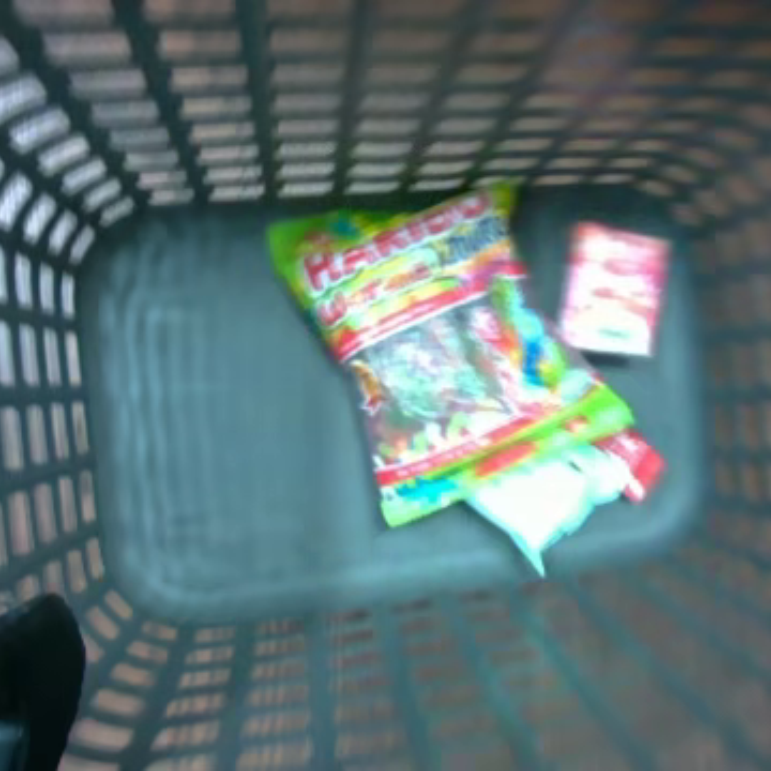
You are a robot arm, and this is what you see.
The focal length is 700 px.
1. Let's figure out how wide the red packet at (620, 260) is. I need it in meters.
Approximately 0.059 m.
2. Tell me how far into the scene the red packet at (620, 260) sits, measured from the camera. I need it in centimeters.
Approximately 41.2 cm.
